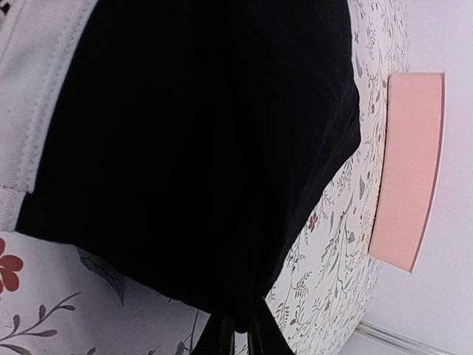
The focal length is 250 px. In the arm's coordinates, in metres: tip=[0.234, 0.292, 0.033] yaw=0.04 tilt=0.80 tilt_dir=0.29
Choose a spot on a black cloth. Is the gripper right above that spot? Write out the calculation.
Black cloth: pixel (204, 126)
Going straight down, the gripper lands at: (202, 278)
Gap right in the picture ≈ -0.003 m
Gap up in the picture ≈ 0.070 m
Picture right, in the arm's axes = (cos(yaw), sin(yaw)) = (cos(0.04), sin(0.04)) = (0.999, 0.040)
Picture up, in the arm's axes = (-sin(yaw), cos(yaw)) = (-0.040, 0.999)
Move = gap right · picture right + gap up · picture up = -0.003 · (0.999, 0.040) + 0.070 · (-0.040, 0.999) = (-0.006, 0.070) m
New position = tip + move = (0.234, 0.292) + (-0.006, 0.070) = (0.228, 0.362) m
Length of the move = √((-0.006)² + 0.070²) = 0.070 m
Lined up (within 0.02 m)? 0.070 ≥ 0.02, so no
